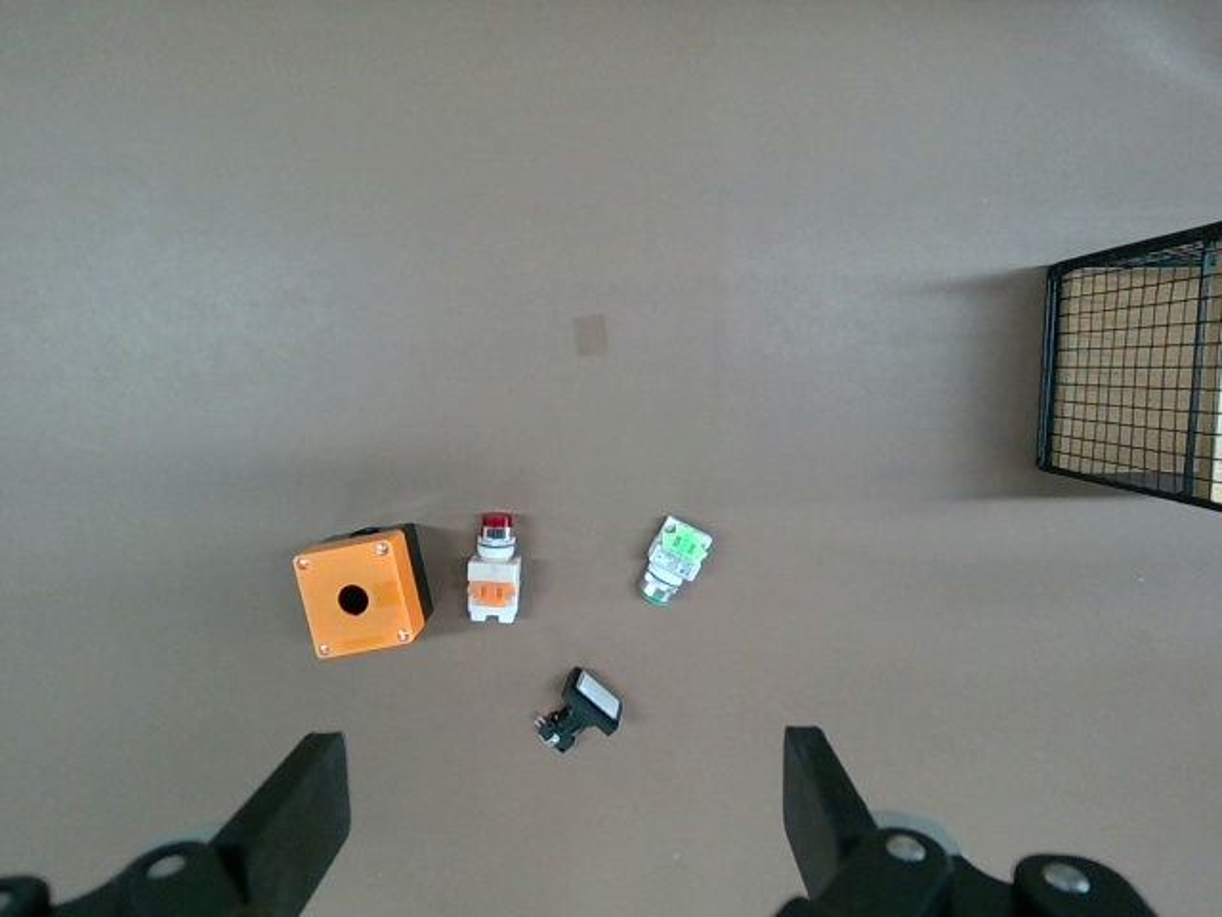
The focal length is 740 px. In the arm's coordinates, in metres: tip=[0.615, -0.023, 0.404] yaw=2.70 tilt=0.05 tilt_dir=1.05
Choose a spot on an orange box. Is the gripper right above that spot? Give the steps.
Orange box: pixel (363, 581)
Going straight down, the gripper lands at: (606, 473)
Gap right in the image ≈ -0.170 m
Gap up in the image ≈ -0.064 m
Image right, in the arm's axes = (cos(yaw), sin(yaw)) = (cos(2.70), sin(2.70)) = (-0.904, 0.427)
Image up, in the arm's axes = (-sin(yaw), cos(yaw)) = (-0.427, -0.904)
Move = gap right · image right + gap up · image up = -0.170 · (-0.904, 0.427) + (-0.064) · (-0.427, -0.904) = (0.181, -0.015) m
Target = tip + move = (0.615, -0.023) + (0.181, -0.015) = (0.796, -0.038) m
Distance to move = √(0.181² + (-0.015)²) = 0.182 m
Lined up (within 0.02 m)? 0.182 ≥ 0.02, so no
